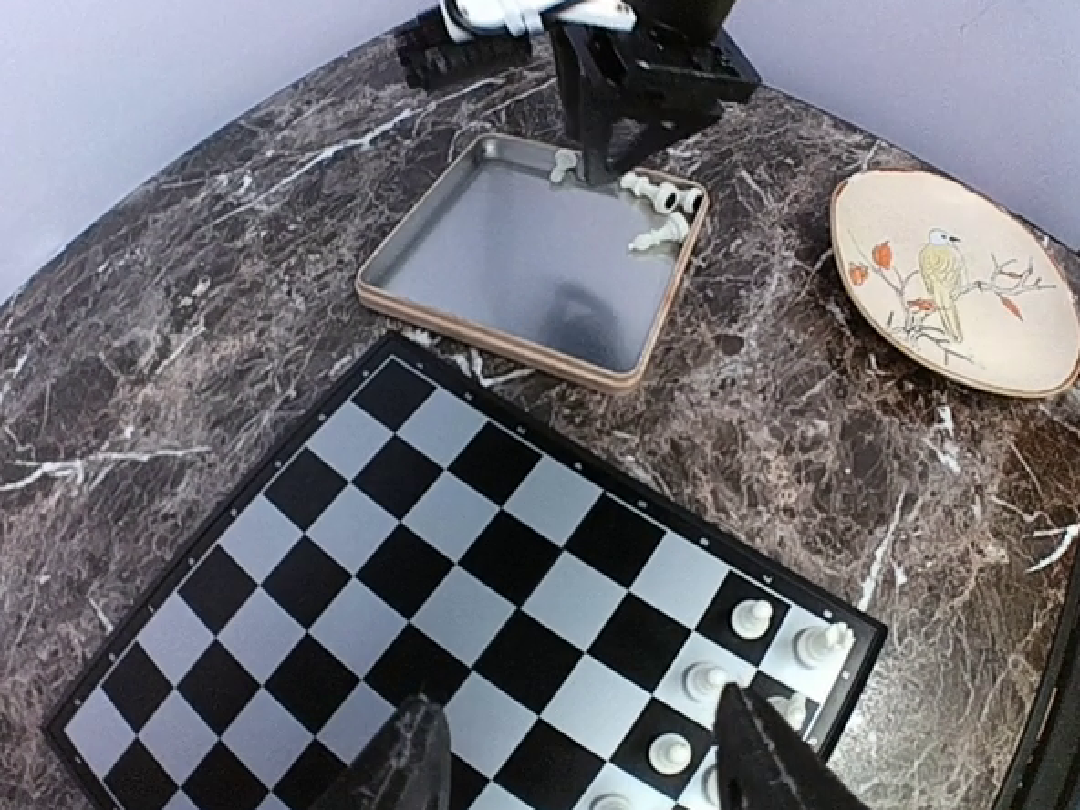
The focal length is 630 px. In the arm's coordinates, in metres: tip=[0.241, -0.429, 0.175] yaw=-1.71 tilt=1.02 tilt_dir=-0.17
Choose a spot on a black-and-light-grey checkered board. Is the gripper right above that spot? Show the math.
Black-and-light-grey checkered board: pixel (427, 544)
Going straight down, the gripper lands at: (564, 751)
Error right in the picture ~ -0.057 m
Error up in the picture ~ 0.085 m
Picture right, in the arm's axes = (cos(yaw), sin(yaw)) = (cos(-1.71), sin(-1.71)) = (-0.139, -0.990)
Picture up, in the arm's axes = (-sin(yaw), cos(yaw)) = (0.990, -0.139)
Move = error right * picture right + error up * picture up = -0.057 * (-0.139, -0.990) + 0.085 * (0.990, -0.139) = (0.092, 0.045) m
Goal = tip + move = (0.241, -0.429) + (0.092, 0.045) = (0.333, -0.384) m
Length of the move = sqrt(0.092**2 + 0.045**2) = 0.102 m
Lined up (within 0.02 m)? 0.102 >= 0.02, so no
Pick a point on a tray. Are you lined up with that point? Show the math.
Tray: pixel (508, 261)
Going straight down, the gripper lands at: (564, 751)
Error right in the picture ~ -0.032 m
Error up in the picture ~ 0.265 m
Picture right, in the arm's axes = (cos(yaw), sin(yaw)) = (cos(-1.71), sin(-1.71)) = (-0.139, -0.990)
Picture up, in the arm's axes = (-sin(yaw), cos(yaw)) = (0.990, -0.139)
Move = error right * picture right + error up * picture up = -0.032 * (-0.139, -0.990) + 0.265 * (0.990, -0.139) = (0.267, -0.005) m
Goal = tip + move = (0.241, -0.429) + (0.267, -0.005) = (0.508, -0.434) m
Length of the move = sqrt(0.267**2 + (-0.005)**2) = 0.267 m
Lined up (within 0.02 m)? 0.267 >= 0.02, so no
